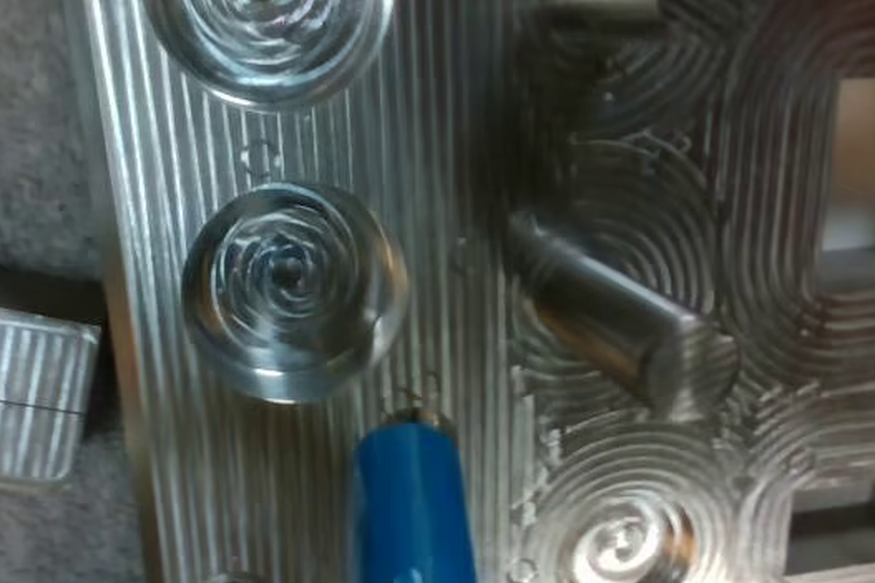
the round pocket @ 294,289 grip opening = 40 millimeters
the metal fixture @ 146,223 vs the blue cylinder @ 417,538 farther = the metal fixture
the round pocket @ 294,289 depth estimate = 188 millimeters
